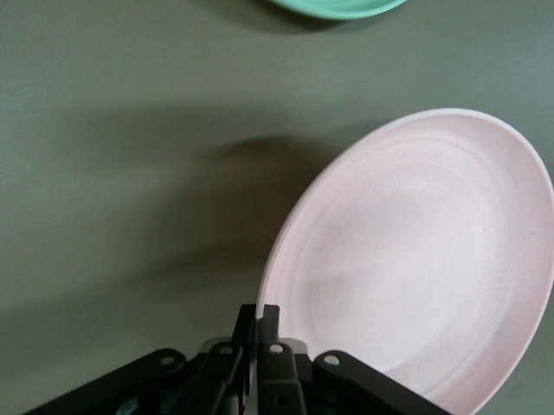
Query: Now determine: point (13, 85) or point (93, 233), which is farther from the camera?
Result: Point (93, 233)
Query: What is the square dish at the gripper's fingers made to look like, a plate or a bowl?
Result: A plate, but it's round, not square.
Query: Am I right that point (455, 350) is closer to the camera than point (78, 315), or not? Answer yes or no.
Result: No
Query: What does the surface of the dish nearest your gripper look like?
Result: It is mostly plain and pale, with faint circular rings.
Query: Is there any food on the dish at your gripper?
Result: No, it's empty.
